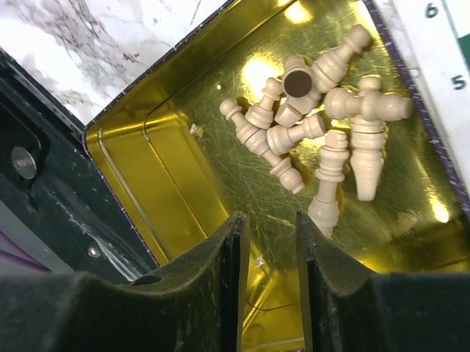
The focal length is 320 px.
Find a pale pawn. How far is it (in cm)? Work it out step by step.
Location: (252, 135)
Endpoints: (221, 103), (302, 188)
Span in pixels = √((302 - 221)² + (188 - 103)²) = 117 px
Real span ≈ 6.9 cm
Distance from the camera = focal length · real span / span in pixels = 320 · 6.9 / 117 = 18.9 cm
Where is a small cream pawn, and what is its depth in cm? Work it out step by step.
Location: (284, 137)
Endpoints: (268, 145), (322, 120)
Span in pixels = √((322 - 268)² + (145 - 120)²) = 60 px
Real span ≈ 3.3 cm
Distance from the camera = focal length · real span / span in pixels = 320 · 3.3 / 60 = 17.6 cm
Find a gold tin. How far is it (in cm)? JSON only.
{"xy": [184, 176], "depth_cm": 22.7}
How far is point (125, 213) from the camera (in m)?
0.191
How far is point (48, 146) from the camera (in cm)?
27.7
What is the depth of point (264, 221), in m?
0.217
